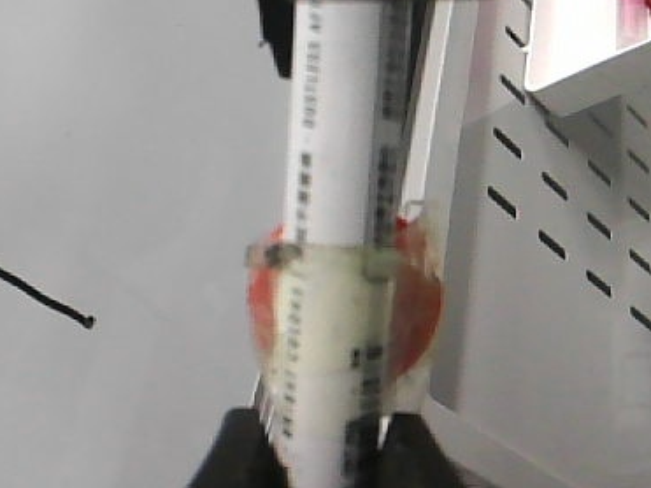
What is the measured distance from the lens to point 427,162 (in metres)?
0.386

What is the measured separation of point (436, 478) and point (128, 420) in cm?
18.6

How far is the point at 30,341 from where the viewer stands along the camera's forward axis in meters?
0.255

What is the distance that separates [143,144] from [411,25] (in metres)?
0.198

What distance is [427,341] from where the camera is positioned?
0.421 feet

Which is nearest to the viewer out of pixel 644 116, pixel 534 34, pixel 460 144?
pixel 460 144

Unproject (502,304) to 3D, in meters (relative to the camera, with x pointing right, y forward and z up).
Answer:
(0.083, 0.404, -0.028)

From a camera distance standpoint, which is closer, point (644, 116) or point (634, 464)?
point (634, 464)

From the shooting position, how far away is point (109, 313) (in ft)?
0.892

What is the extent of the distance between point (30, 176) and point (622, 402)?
32.0cm

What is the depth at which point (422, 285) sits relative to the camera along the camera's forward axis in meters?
0.122

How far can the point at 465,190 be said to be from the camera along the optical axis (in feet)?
1.361

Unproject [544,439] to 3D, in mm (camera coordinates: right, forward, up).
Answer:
(97, 387, -87)

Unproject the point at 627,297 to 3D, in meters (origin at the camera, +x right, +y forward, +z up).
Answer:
(0.172, 0.496, -0.030)

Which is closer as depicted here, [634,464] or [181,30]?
[181,30]

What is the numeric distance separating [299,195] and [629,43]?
41.9 cm

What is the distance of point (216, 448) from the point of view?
0.101 meters

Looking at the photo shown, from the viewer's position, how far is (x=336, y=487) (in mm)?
107

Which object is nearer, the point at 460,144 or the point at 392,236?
the point at 392,236

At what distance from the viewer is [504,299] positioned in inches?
16.03

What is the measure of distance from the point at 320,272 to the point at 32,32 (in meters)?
0.214

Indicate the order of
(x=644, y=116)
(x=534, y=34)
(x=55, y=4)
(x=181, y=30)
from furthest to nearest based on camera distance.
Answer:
(x=644, y=116), (x=534, y=34), (x=181, y=30), (x=55, y=4)

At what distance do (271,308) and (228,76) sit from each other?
23.5 centimetres
